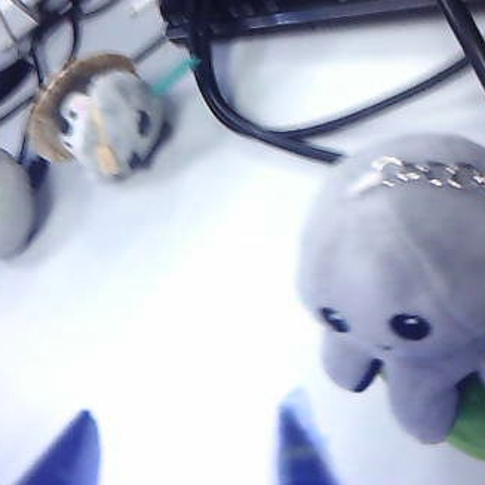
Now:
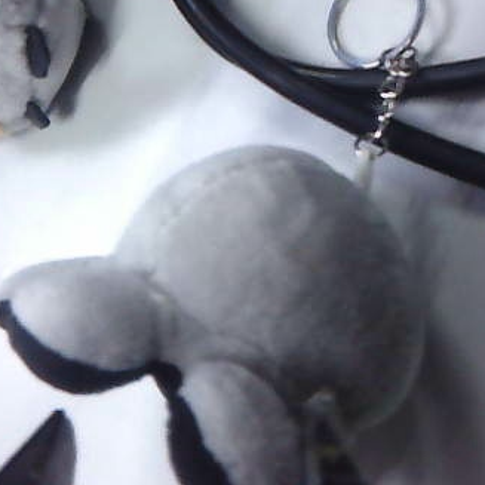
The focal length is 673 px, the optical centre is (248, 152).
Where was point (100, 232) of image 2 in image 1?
[161, 219]
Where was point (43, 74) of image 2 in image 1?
[145, 137]
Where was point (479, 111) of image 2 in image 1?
[336, 140]
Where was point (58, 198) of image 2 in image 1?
[140, 207]
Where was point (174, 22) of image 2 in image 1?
[207, 121]
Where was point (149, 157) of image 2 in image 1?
[190, 181]
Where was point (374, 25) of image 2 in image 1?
[297, 113]
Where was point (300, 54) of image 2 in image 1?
[264, 127]
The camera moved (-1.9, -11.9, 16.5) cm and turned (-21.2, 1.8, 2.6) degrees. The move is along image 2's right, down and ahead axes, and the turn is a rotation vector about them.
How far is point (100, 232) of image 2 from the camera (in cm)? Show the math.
In image 1: (161, 219)
Lens distortion: small
Corrected for the turn = (161, 219) rotated by (21.2, -1.8, -2.6) degrees = (133, -30)
Disparity in y = -30 - 232 = -262 px
Pixels from centre = -30 - 152 = -182 px
Depth = (focal length * move down - pixels from centre * move ahead) / disparity = (673 * (-11.9) - (-182) * 16.5) / (-262) = (-8008.7 - (-3003)) / (-262) = -5005.7 / (-262) = 19.1 cm
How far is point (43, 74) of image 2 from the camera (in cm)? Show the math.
In image 1: (145, 137)
Lens distortion: small
Corrected for the turn = (145, 137) rotated by (21.2, -1.8, -2.6) degrees = (107, -121)
Disparity in y = -121 - 74 = -195 px
Pixels from centre = -121 - 152 = -273 px
Depth = (focal length * move down - pixels from centre * move ahead) / disparity = (673 * (-11.9) - (-273) * 16.5) / (-195) = (-8008.7 - (-4504.5)) / (-195) = -3504.2 / (-195) = 18.0 cm
